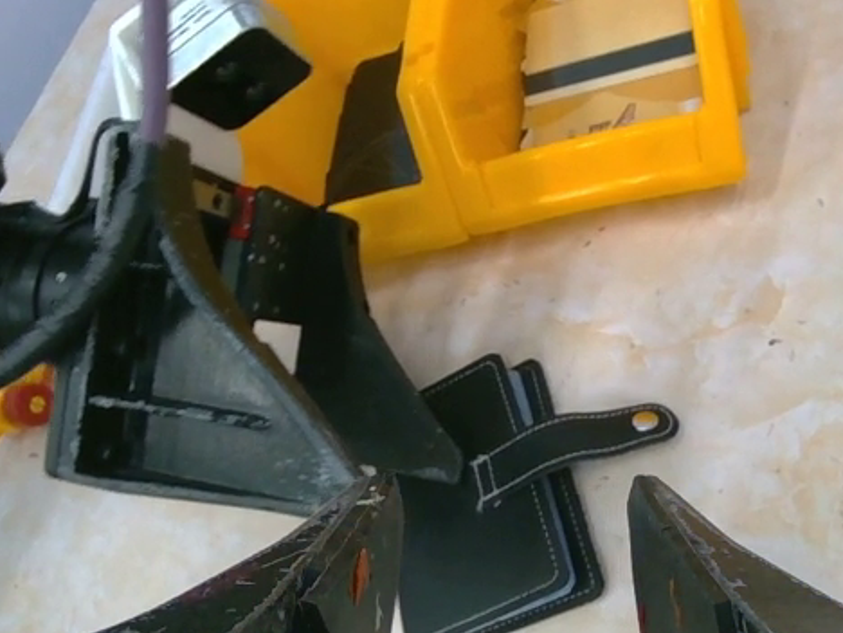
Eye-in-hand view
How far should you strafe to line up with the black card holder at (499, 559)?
7 mm to the left
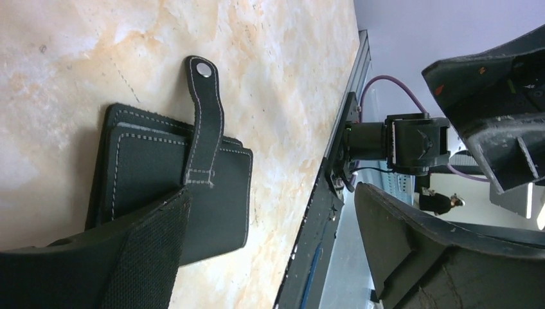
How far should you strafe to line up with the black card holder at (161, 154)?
58 mm to the left
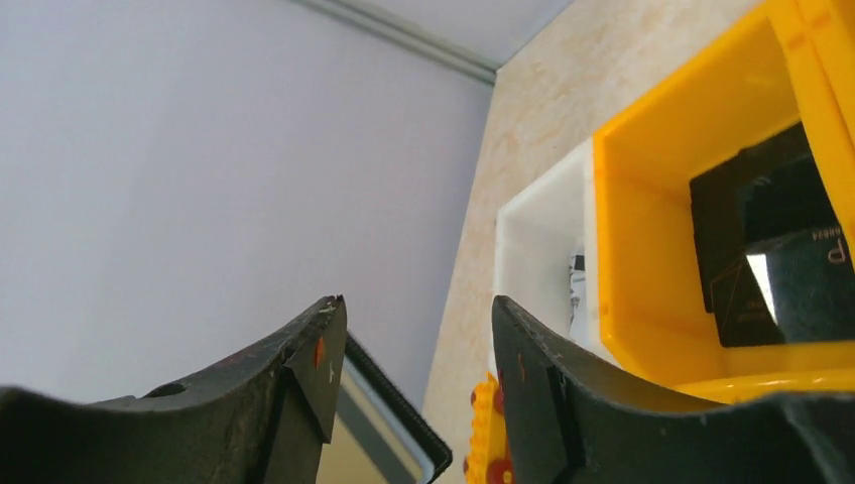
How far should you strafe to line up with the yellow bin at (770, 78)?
176 mm to the right
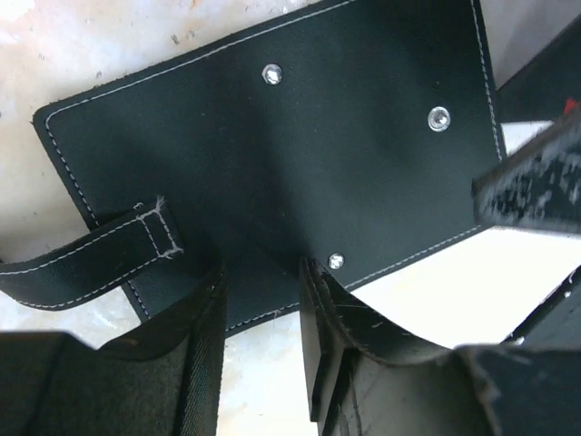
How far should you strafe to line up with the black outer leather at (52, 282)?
68 mm to the left
